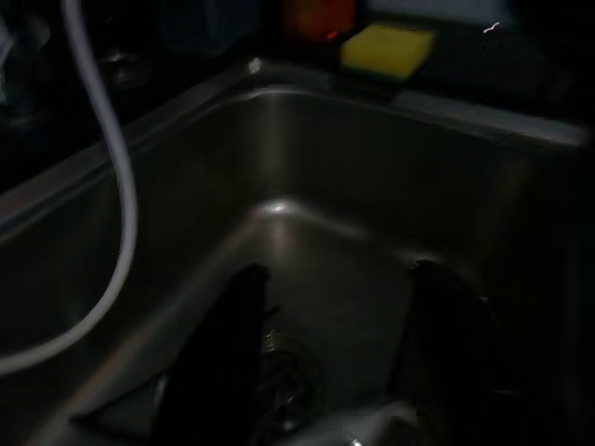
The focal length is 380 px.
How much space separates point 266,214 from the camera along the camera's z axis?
19.51 inches

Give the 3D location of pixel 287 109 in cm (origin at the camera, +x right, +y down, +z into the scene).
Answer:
(-1.4, -12.4, 41.4)

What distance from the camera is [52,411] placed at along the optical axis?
0.325 meters

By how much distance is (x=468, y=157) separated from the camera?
1.146 ft

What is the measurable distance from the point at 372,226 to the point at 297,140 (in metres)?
0.137

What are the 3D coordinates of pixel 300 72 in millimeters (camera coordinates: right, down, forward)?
(0, -164, 413)

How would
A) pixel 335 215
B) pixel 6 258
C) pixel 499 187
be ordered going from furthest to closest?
pixel 335 215, pixel 499 187, pixel 6 258

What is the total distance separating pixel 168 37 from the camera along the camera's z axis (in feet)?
1.337

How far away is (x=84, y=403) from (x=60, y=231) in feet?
0.554

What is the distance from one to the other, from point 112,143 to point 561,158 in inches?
13.36

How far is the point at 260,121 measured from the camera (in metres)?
0.421

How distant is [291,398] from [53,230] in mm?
241

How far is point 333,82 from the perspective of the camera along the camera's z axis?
39.6 centimetres

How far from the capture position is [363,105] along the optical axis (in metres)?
0.371

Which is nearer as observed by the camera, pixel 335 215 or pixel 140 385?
pixel 140 385

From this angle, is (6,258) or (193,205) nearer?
(6,258)

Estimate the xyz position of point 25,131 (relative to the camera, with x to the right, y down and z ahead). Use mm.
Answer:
(-221, -73, 302)

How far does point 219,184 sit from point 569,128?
1.104ft

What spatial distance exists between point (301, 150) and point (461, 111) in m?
0.179

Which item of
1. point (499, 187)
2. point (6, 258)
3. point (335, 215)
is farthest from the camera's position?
point (335, 215)

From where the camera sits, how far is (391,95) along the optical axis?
0.373m

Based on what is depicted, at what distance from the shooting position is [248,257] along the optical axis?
17.77 inches

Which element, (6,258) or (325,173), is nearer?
(6,258)
